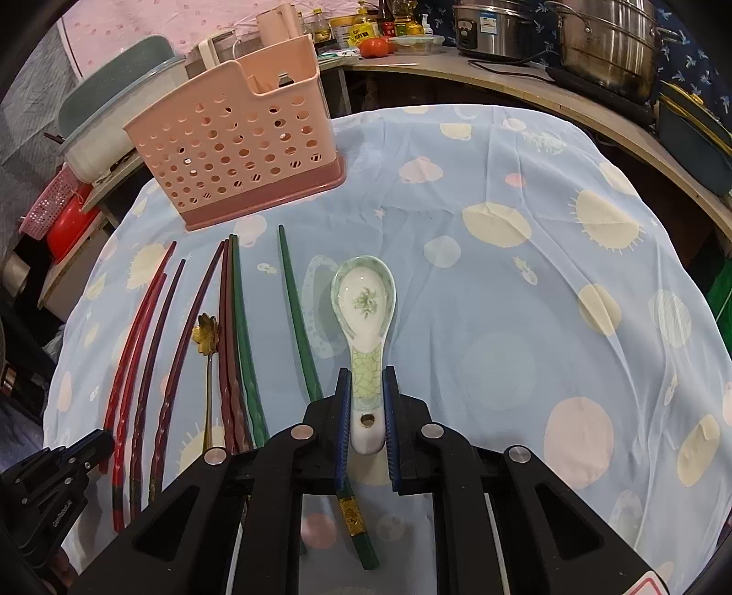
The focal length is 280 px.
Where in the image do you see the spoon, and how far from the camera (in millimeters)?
(367, 304), 163 millimeters

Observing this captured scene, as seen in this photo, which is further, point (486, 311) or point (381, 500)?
point (486, 311)

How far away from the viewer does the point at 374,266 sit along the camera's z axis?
17.5 centimetres

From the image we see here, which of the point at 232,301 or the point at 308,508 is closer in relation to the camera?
the point at 308,508

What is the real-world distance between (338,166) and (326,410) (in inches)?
8.87

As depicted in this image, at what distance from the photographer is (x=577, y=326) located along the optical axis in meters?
0.131

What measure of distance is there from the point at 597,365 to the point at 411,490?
5.10 inches

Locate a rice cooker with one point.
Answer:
(494,27)

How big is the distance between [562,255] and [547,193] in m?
0.073

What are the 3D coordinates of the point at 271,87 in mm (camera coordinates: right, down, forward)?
(-91, -207, 195)

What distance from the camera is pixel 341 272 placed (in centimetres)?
17.6

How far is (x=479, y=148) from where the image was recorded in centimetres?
23.2

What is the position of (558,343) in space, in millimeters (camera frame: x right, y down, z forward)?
(105, 19, 130)

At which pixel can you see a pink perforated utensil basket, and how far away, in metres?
(233, 151), 0.194 metres

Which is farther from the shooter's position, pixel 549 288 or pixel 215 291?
pixel 215 291

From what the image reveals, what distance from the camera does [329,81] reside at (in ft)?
2.084

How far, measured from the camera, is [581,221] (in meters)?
0.170

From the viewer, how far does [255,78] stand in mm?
184

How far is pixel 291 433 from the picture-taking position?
7.2cm

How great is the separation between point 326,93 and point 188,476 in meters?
0.958
